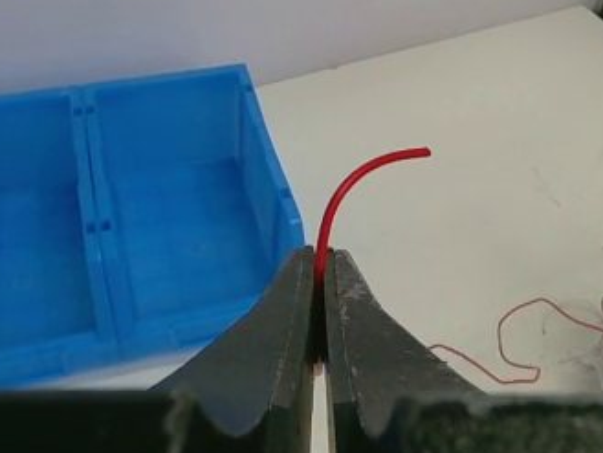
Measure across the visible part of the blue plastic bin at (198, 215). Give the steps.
Real span ≈ 14.6 cm
Edge pixels: (101, 223), (288, 188)
Span in the image = √((288 - 101)² + (223 - 188)²) = 190 px
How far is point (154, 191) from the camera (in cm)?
70.9
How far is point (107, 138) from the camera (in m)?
0.68
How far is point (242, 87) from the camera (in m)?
0.66
